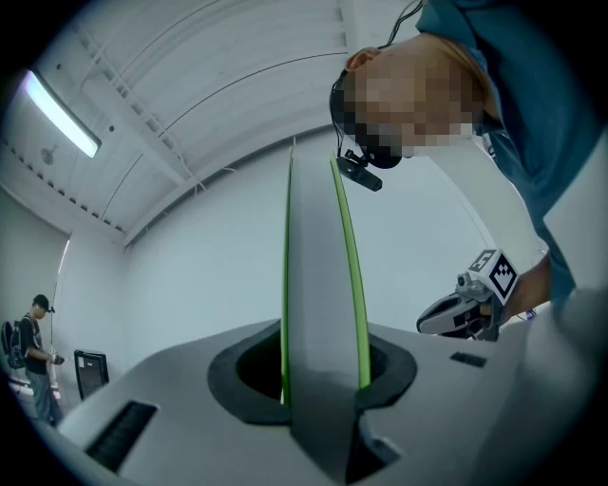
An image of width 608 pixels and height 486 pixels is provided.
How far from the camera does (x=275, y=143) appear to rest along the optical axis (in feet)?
4.15

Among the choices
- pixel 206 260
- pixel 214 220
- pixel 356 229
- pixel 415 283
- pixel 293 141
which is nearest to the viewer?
pixel 415 283

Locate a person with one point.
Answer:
(37,351)

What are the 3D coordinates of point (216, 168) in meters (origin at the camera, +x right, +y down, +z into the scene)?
(-0.856, -0.725, 1.156)

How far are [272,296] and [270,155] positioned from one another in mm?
1246

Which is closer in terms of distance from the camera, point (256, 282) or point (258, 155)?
point (256, 282)

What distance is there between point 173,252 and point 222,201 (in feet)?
2.27

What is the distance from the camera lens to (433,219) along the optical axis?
65.6 centimetres

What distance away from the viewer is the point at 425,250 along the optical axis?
0.61 m

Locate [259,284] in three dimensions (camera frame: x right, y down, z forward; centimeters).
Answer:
(-25.2, 22.4, 75.8)

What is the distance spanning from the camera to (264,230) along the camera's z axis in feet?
2.92

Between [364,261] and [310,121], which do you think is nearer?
[364,261]

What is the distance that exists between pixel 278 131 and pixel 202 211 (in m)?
1.00

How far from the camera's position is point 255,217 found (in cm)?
95.2

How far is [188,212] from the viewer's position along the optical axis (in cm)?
123.4

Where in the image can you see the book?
(318,284)

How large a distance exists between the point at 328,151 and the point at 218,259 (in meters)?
1.18

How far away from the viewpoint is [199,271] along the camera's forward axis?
0.90m

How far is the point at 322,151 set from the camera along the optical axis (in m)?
1.06
